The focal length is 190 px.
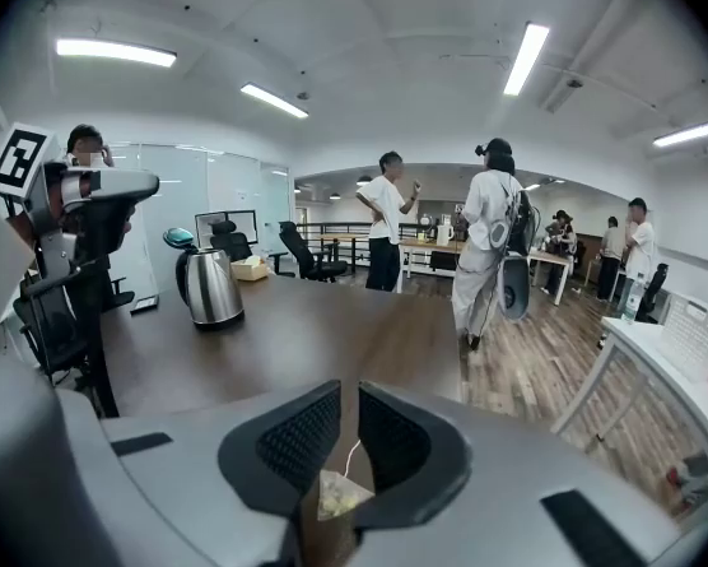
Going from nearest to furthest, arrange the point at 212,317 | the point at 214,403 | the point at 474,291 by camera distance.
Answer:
the point at 214,403 < the point at 212,317 < the point at 474,291

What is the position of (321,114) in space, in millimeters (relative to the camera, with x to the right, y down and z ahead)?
(-711, -3783, 3484)

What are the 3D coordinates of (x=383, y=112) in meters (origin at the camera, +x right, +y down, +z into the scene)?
(0.594, -3.377, 3.085)

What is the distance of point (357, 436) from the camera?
21.4 cm

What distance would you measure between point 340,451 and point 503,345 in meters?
2.029

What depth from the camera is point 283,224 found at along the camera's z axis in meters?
2.314

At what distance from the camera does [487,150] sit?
108.1 cm

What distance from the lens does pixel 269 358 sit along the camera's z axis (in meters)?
0.366

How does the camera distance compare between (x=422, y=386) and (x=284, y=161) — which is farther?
(x=284, y=161)

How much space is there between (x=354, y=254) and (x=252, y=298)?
313.8cm

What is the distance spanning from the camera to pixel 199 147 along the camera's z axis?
222.0cm

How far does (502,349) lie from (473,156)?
324.1 centimetres

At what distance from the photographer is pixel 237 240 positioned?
199.5cm

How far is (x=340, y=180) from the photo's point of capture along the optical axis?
546.5cm

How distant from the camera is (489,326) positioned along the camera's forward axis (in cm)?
188.8

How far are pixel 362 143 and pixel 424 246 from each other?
8.794ft

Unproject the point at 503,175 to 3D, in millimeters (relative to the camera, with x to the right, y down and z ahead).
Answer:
(1026, -752, 1036)

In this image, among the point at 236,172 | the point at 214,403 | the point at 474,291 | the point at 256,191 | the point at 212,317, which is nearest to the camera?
the point at 214,403

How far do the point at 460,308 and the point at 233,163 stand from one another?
4128 mm

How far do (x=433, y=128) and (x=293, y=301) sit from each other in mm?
4033

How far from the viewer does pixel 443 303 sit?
66.1 centimetres

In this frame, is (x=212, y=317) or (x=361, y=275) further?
(x=361, y=275)

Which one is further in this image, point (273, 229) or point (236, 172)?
point (273, 229)
